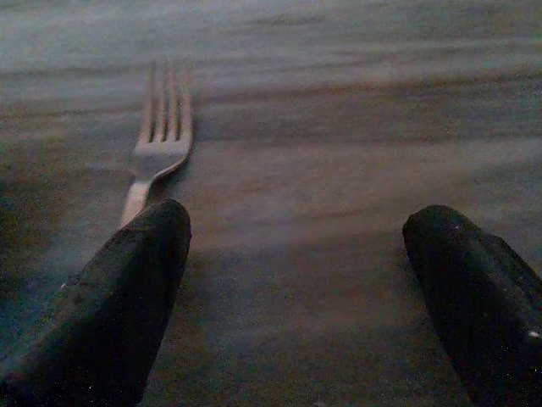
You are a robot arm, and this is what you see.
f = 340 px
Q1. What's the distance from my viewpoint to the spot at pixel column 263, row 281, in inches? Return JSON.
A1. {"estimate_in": 3.8}

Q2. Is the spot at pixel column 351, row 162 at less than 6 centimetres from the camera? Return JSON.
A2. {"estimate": false}

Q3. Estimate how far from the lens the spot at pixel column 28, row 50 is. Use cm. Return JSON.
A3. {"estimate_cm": 17.3}

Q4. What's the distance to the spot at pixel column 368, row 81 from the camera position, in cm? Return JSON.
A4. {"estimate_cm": 14.2}

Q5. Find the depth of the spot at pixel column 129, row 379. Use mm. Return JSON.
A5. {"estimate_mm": 64}

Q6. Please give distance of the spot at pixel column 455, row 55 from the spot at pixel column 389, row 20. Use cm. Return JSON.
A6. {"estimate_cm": 3.8}

